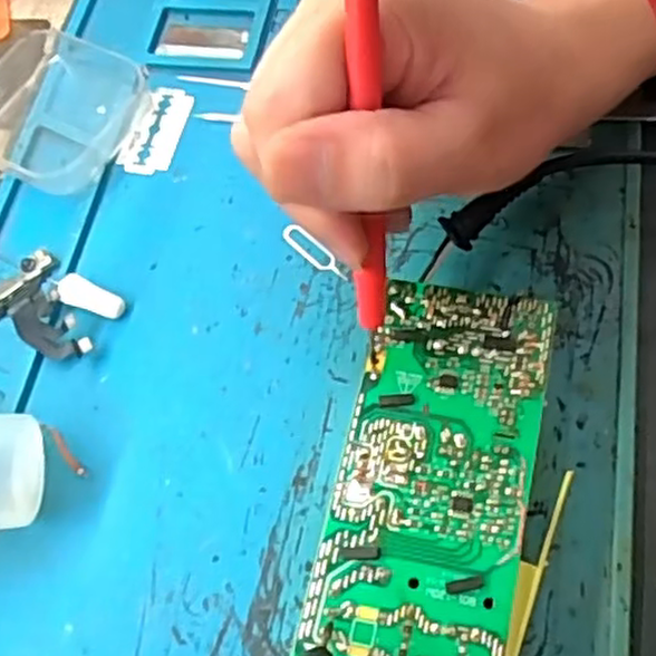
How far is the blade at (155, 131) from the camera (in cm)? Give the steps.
Edges: (173, 87), (137, 175)
True span ≈ 3.9 cm
Span in pixels = √((173 − 137)² + (175 − 87)²) = 95 px
Focal length ≈ 770 px
Distance from the camera = focal length × true span ÷ span in pixels = 770 × 3.9 ÷ 95 = 31.6 cm
